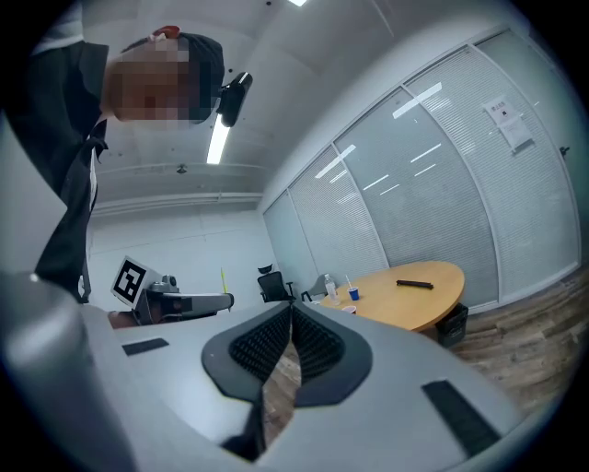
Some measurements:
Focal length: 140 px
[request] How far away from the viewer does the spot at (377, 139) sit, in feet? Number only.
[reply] 3.9
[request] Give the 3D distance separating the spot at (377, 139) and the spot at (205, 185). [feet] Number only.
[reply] 10.7
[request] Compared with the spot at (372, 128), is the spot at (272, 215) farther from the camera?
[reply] yes
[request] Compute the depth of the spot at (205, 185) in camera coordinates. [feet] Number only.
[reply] 8.9
